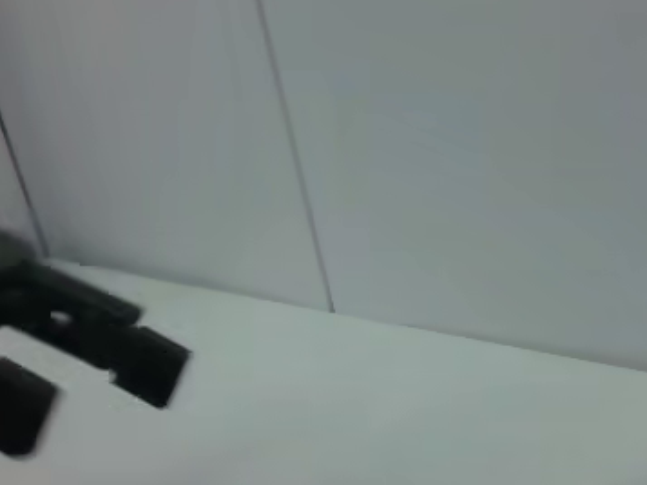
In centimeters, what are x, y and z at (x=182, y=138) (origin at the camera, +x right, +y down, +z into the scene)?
(-9.9, -7.3, 78.2)

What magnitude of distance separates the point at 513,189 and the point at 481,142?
0.03m

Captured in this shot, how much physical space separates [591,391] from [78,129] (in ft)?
1.66

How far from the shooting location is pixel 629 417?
0.50 m

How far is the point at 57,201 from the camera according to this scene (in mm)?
966

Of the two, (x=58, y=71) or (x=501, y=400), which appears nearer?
(x=501, y=400)

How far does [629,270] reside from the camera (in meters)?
0.54

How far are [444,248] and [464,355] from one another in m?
0.06

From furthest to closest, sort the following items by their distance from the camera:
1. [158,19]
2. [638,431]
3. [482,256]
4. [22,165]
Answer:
[22,165]
[158,19]
[482,256]
[638,431]

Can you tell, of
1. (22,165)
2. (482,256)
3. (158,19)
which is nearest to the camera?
(482,256)

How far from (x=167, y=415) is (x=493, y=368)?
0.19 meters

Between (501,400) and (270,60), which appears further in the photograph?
(270,60)

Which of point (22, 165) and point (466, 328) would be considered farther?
point (22, 165)

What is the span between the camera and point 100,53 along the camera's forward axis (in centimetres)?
81.4

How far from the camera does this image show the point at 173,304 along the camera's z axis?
80.2 centimetres

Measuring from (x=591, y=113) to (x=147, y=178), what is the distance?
413 mm

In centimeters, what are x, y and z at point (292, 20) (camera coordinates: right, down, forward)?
(-1.7, -12.8, 64.4)

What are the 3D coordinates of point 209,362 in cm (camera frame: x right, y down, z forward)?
(-7.1, 7.5, 68.3)

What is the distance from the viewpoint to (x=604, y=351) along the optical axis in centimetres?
56.7

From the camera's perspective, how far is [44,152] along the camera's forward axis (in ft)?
3.10

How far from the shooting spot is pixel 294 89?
2.191 ft

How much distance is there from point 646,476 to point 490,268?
0.18 meters

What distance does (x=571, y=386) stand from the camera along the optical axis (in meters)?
0.54
